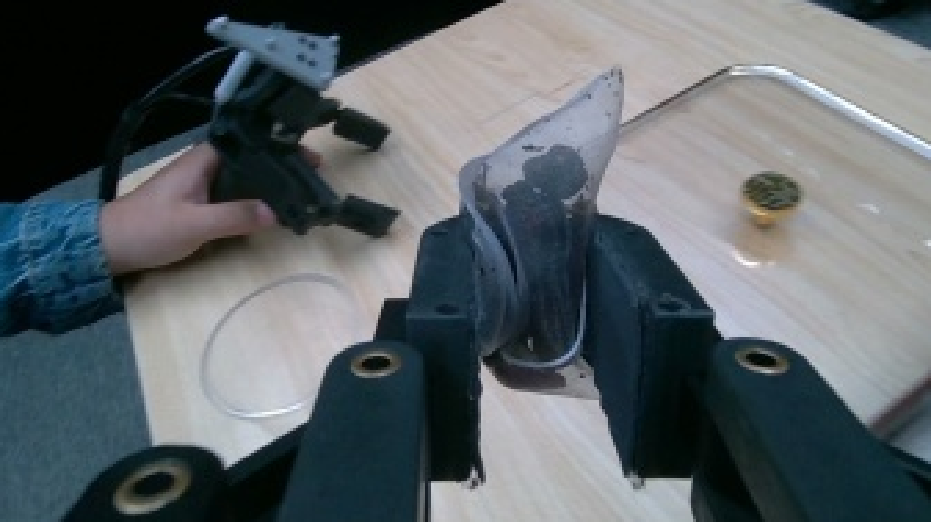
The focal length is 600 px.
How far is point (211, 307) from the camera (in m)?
0.400
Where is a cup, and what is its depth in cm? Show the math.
Location: (274, 346)
Opposite edges: (224, 414), (332, 277)
Span in the image = sqrt((332 - 224)^2 + (414 - 277)^2) = 174 px
Real span: about 10.4 cm
Depth = focal length * real span / span in the image = 600 * 10.4 / 174 = 35.9 cm
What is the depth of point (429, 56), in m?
0.569
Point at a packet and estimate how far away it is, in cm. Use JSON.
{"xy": [545, 186], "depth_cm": 10.1}
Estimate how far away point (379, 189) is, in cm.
45.3
